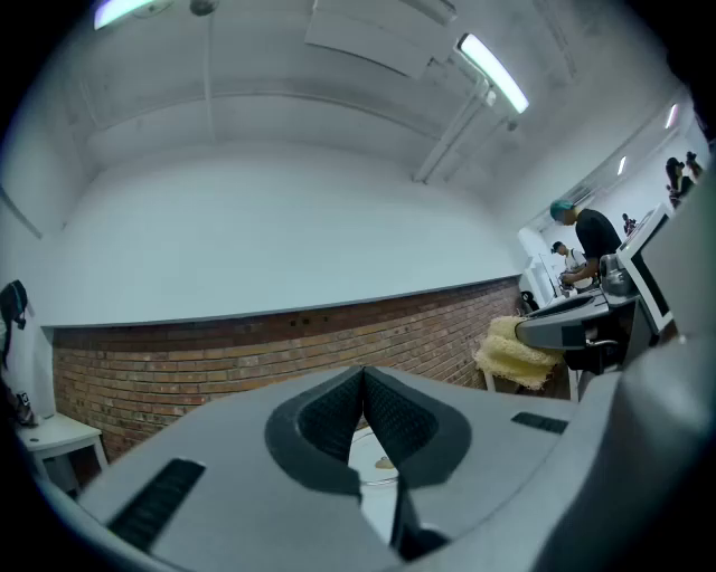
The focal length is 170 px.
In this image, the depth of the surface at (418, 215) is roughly 1503 millimeters.
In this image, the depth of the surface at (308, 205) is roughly 1069 millimeters.
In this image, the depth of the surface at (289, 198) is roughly 1034 millimeters.
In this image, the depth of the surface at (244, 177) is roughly 968 millimeters.
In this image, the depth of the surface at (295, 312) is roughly 918 millimeters.
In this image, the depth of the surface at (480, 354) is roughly 177 millimeters.
